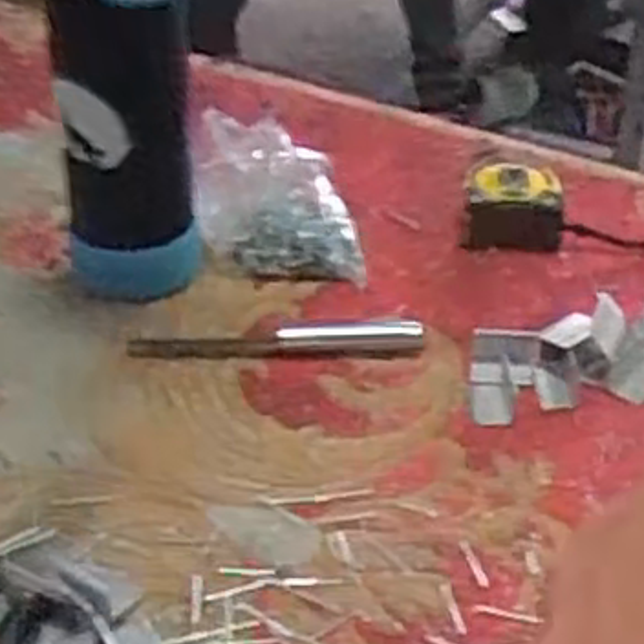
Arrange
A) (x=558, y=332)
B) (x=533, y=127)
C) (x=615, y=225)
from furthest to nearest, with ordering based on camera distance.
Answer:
(x=533, y=127) → (x=615, y=225) → (x=558, y=332)

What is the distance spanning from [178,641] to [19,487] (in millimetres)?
154

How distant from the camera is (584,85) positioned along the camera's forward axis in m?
2.754

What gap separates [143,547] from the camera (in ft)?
2.268

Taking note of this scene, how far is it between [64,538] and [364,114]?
560 mm

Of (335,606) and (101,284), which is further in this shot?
(101,284)

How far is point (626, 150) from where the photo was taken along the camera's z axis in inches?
111.18

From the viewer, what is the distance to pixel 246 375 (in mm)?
820

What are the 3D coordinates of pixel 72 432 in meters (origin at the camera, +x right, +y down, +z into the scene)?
(-0.153, 0.068, 0.765)

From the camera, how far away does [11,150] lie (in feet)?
3.498

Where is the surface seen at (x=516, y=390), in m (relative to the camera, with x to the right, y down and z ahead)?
(0.128, 0.045, 0.810)

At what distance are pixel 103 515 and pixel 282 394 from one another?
6.00 inches

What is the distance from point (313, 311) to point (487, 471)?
7.76 inches

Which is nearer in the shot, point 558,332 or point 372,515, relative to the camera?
point 372,515

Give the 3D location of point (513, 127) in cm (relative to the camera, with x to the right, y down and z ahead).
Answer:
(39.6, -40.3, 256.4)

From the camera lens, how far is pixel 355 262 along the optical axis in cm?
90.5

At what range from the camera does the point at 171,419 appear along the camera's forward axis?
0.780 meters

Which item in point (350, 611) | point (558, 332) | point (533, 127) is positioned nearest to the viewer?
point (350, 611)

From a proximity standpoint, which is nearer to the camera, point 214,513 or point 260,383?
point 214,513

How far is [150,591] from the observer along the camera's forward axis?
665 mm

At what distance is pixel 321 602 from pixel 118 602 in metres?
0.107

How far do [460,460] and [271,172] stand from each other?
27.9cm

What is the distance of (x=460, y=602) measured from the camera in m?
0.660
